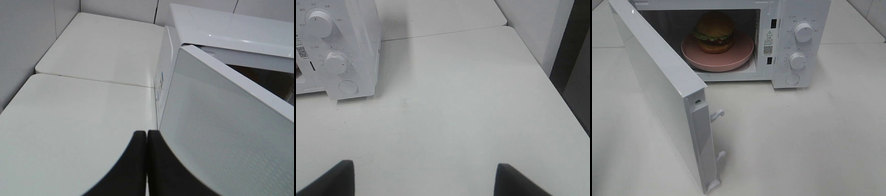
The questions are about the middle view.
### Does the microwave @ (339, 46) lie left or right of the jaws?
Easy: left.

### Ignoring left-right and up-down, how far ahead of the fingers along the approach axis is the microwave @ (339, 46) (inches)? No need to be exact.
About 14 in.

